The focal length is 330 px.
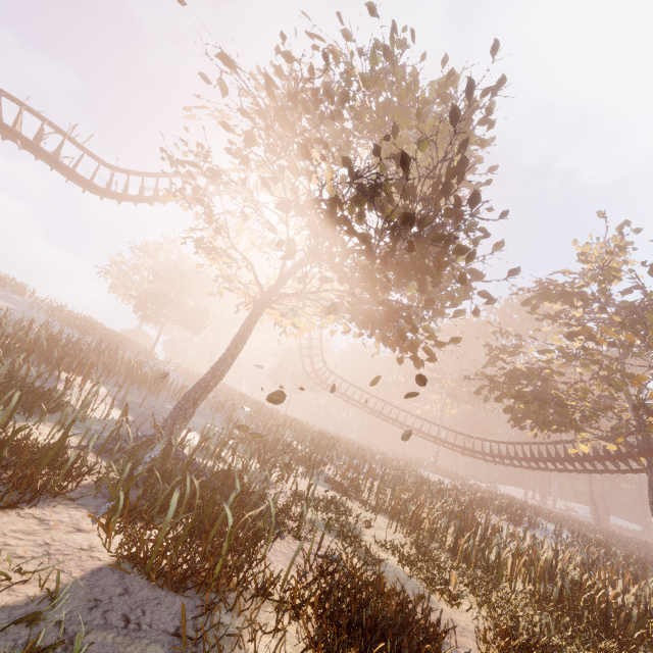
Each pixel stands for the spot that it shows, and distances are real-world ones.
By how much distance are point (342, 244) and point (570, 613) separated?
11.1 metres

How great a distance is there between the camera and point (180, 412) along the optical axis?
8.96 m

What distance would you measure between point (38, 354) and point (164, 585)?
1484 cm

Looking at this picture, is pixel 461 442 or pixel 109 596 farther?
pixel 461 442

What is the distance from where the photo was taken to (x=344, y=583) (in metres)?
5.55

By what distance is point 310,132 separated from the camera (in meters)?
11.2

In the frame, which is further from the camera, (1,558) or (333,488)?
(333,488)

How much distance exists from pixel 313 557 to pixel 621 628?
30.8 ft

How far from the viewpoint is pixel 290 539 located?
7.17 meters

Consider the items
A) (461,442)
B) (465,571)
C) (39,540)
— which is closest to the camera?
(39,540)

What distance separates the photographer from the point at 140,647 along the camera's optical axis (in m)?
3.20

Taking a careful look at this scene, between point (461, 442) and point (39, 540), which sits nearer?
point (39, 540)

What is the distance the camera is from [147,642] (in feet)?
10.8

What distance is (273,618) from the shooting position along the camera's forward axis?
4371 millimetres

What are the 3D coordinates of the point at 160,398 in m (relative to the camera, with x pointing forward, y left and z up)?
(16.33, 8.29, -3.60)

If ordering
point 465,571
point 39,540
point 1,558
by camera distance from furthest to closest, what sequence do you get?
point 465,571 → point 39,540 → point 1,558

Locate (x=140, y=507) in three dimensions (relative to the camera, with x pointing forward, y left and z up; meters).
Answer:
(5.34, 3.05, -2.96)

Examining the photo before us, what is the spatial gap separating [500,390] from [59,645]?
21.2 meters

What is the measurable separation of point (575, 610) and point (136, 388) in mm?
18682

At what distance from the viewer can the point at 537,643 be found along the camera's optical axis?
251 inches

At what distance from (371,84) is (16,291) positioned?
134ft

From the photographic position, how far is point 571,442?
23.6 metres

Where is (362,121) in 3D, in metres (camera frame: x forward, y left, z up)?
(10.50, -1.16, 6.58)
